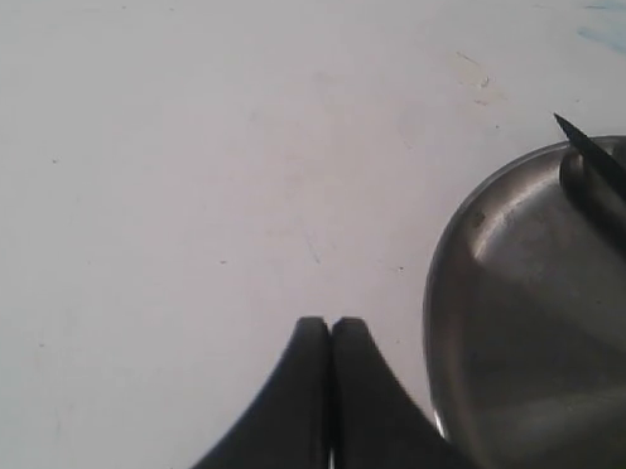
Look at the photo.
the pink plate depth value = Not in view
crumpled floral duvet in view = No
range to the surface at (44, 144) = 34 cm
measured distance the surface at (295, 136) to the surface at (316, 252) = 8 cm
